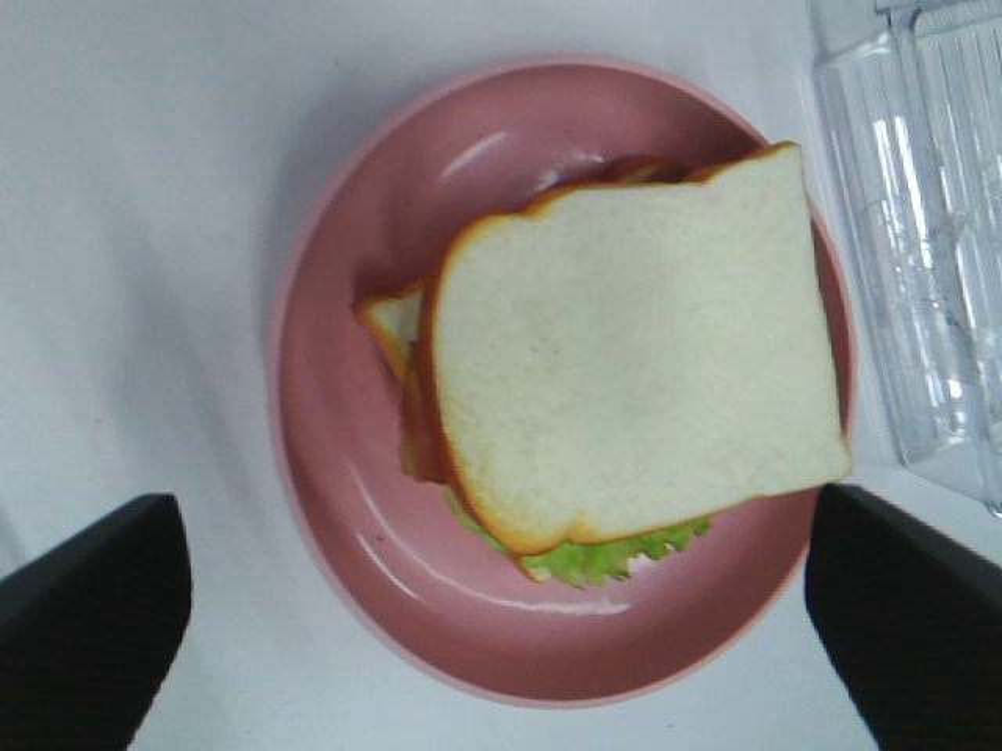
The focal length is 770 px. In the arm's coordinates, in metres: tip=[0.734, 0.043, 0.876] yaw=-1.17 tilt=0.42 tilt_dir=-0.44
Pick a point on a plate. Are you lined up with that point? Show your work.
Plate: at (512, 129)
Where the gripper would land: (355, 400)
Gap right in the image ≈ 0.050 m
Gap up in the image ≈ 0.088 m
Image right, in the arm's axes = (cos(yaw), sin(yaw)) = (cos(-1.17), sin(-1.17)) = (0.390, -0.921)
Image up, in the arm's axes = (-sin(yaw), cos(yaw)) = (0.921, 0.390)
Move = gap right * image right + gap up * image up = 0.050 * (0.390, -0.921) + 0.088 * (0.921, 0.390) = (0.101, -0.012) m
Goal = tip + move = (0.734, 0.043) + (0.101, -0.012) = (0.835, 0.031) m
Distance to move = sqrt(0.101^2 + (-0.012)^2) = 0.102 m
Lined up (within 0.02 m)? 0.102 >= 0.02, so no
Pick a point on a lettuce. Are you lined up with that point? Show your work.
Lettuce: at (580, 564)
Where the gripper would land: (355, 400)
Gap right in the image ≈ 0.072 m
Gap up in the image ≈ -0.056 m
Image right, in the arm's axes = (cos(yaw), sin(yaw)) = (cos(-1.17), sin(-1.17)) = (0.390, -0.921)
Image up, in the arm's axes = (-sin(yaw), cos(yaw)) = (0.921, 0.390)
Move = gap right * image right + gap up * image up = 0.072 * (0.390, -0.921) + (-0.056) * (0.921, 0.390) = (-0.023, -0.088) m
Goal = tip + move = (0.734, 0.043) + (-0.023, -0.088) = (0.711, -0.045) m
Distance to move = sqrt((-0.023)^2 + (-0.088)^2) = 0.091 m
Lined up (within 0.02 m)? 0.091 >= 0.02, so no
